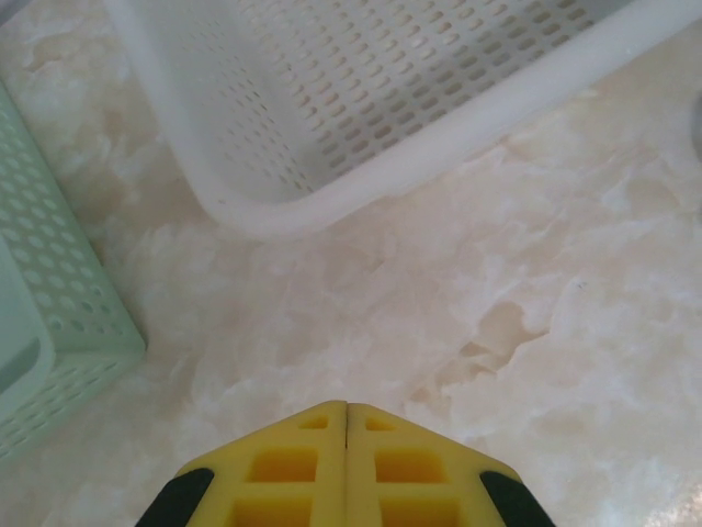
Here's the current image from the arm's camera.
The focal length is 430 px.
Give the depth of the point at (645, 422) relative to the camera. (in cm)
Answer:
20.5 cm
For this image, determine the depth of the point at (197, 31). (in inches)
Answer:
9.9 in
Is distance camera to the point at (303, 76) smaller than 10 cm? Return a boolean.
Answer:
false
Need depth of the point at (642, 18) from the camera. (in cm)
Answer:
13.5 cm
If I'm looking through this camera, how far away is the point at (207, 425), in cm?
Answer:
25.5 cm
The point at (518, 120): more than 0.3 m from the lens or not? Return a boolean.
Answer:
false
